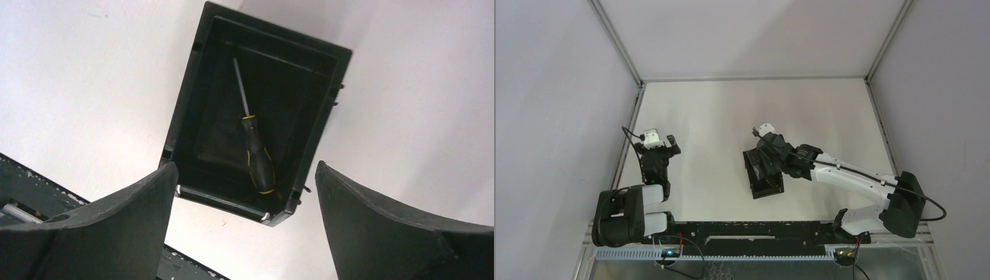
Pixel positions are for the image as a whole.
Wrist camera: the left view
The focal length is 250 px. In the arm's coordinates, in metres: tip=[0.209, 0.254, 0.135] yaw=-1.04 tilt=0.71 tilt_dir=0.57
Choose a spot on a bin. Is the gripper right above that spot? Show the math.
Bin: at (185, 105)
Where the gripper would land: (250, 138)
Error right in the image ≈ -0.051 m
Error up in the image ≈ 0.035 m
Image right, in the arm's axes = (cos(yaw), sin(yaw)) = (cos(-1.04), sin(-1.04)) = (0.506, -0.862)
Image up, in the arm's axes = (-sin(yaw), cos(yaw)) = (0.862, 0.506)
Move = error right · image right + error up · image up = -0.051 · (0.506, -0.862) + 0.035 · (0.862, 0.506) = (0.004, 0.062) m
Target = tip + move = (0.209, 0.254) + (0.004, 0.062) = (0.213, 0.316) m
Length of the move = √(0.004² + 0.062²) = 0.062 m
Lined up (within 0.02 m)? 0.062 ≥ 0.02, so no
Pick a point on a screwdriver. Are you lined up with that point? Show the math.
Screwdriver: at (256, 157)
Where the gripper would land: (250, 138)
Error right in the image ≈ 0.006 m
Error up in the image ≈ -0.017 m
Image right, in the arm's axes = (cos(yaw), sin(yaw)) = (cos(-1.04), sin(-1.04)) = (0.506, -0.862)
Image up, in the arm's axes = (-sin(yaw), cos(yaw)) = (0.862, 0.506)
Move = error right · image right + error up · image up = 0.006 · (0.506, -0.862) + (-0.017) · (0.862, 0.506) = (-0.012, -0.014) m
Target = tip + move = (0.209, 0.254) + (-0.012, -0.014) = (0.197, 0.240) m
Length of the move = √((-0.012)² + (-0.014)²) = 0.018 m
Lined up (within 0.02 m)? 0.018 < 0.02, so yes
